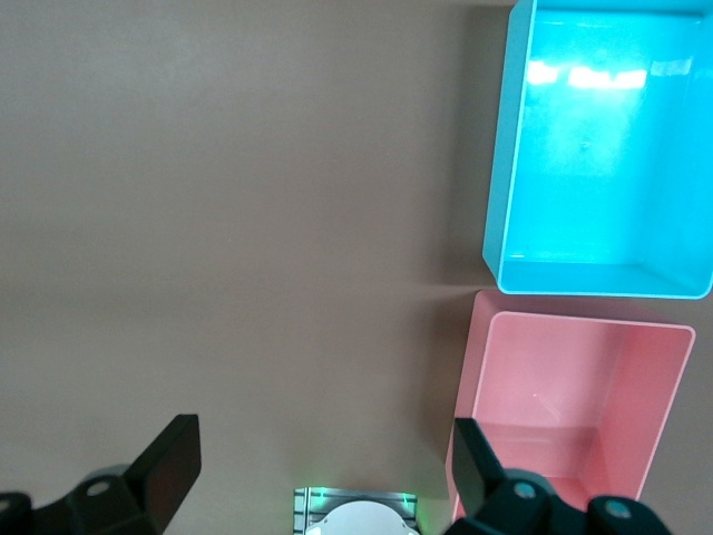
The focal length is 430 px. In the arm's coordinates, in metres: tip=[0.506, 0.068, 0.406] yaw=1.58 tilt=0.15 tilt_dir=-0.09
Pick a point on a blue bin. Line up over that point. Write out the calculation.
Blue bin: pixel (496, 166)
Going straight down, the gripper lands at: (351, 235)
Gap right in the image ≈ 0.168 m
Gap up in the image ≈ 0.081 m
Image right, in the arm's axes = (cos(yaw), sin(yaw)) = (cos(1.58), sin(1.58)) = (-0.009, 1.000)
Image up, in the arm's axes = (-sin(yaw), cos(yaw)) = (-1.000, -0.009)
Move = gap right × image right + gap up × image up = 0.168 × (-0.009, 1.000) + 0.081 × (-1.000, -0.009) = (-0.083, 0.167) m
Goal = tip + move = (0.506, 0.068) + (-0.083, 0.167) = (0.423, 0.235) m
Length of the move = √((-0.083)² + 0.167²) = 0.186 m
Lined up already (within 0.02 m)? 0.186 ≥ 0.02, so no
